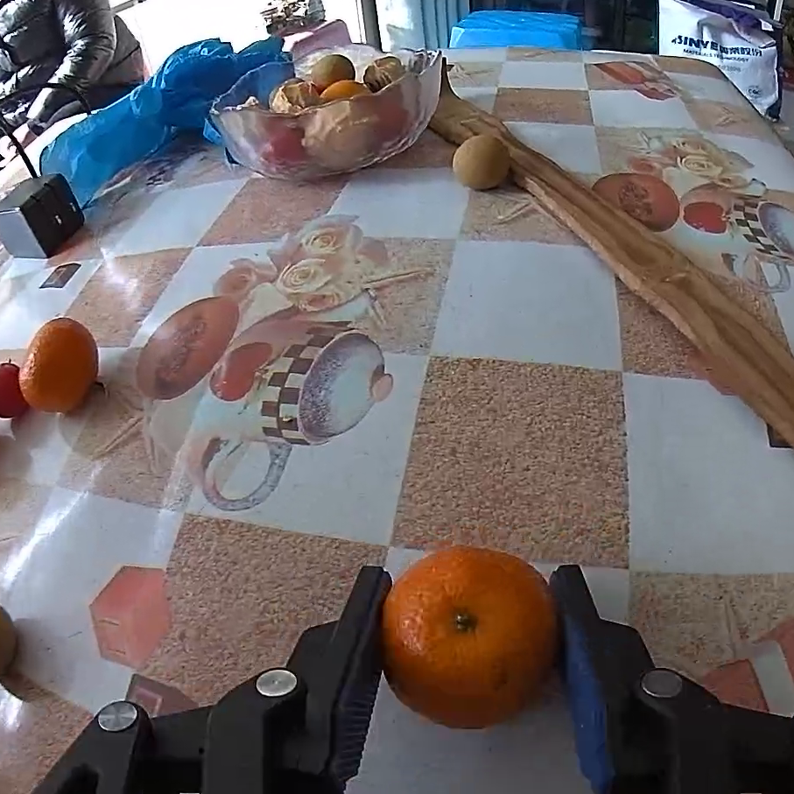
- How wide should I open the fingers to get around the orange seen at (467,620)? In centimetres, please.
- Approximately 3.3 centimetres.
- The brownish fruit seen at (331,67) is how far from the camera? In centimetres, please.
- Approximately 24.1 centimetres.
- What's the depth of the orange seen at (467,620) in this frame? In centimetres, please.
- Approximately 9.5 centimetres.
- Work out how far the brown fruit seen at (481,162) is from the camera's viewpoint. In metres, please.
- Approximately 0.216 metres.
